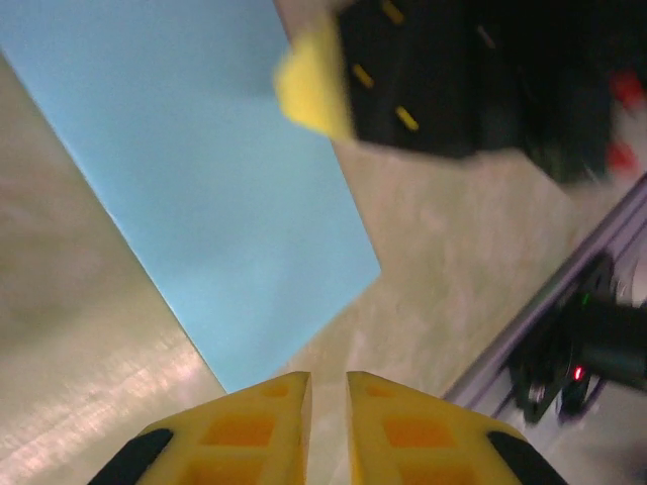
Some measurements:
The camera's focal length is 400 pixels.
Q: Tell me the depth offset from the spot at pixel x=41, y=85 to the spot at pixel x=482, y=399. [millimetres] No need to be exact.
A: 165 mm
